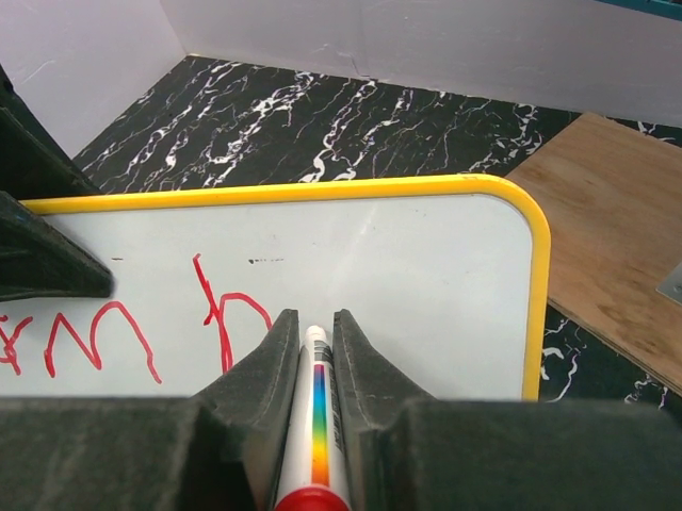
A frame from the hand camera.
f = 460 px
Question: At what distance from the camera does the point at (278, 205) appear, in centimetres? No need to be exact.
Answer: 18 cm

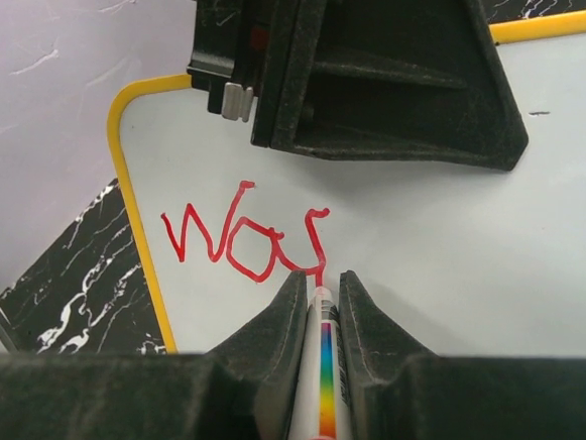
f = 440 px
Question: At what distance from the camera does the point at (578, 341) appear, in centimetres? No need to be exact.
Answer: 14 cm

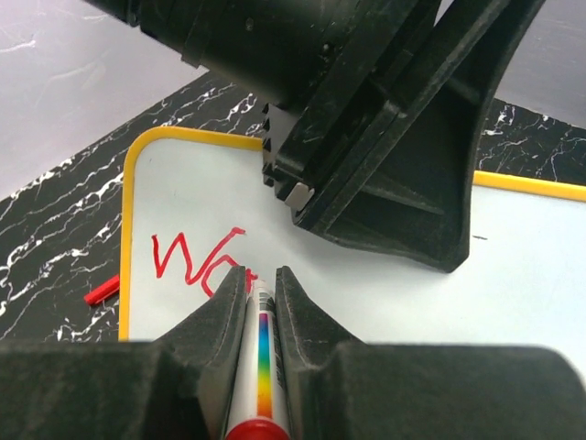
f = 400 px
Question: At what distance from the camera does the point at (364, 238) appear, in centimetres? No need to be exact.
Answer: 15 cm

